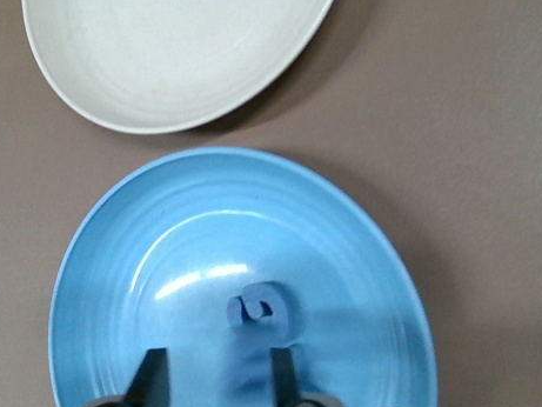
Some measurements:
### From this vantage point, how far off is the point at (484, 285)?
Around 196 millimetres.

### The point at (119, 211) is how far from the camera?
Somewhere near 238 millimetres.

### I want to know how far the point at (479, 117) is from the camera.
About 200 millimetres from the camera.

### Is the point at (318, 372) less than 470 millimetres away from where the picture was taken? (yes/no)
yes

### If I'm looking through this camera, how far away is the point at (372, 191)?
Close to 214 millimetres.

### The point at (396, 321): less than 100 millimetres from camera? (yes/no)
no

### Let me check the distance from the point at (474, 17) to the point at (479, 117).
Close to 44 millimetres.

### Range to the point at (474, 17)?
The camera is 202 millimetres from the point at (474, 17).

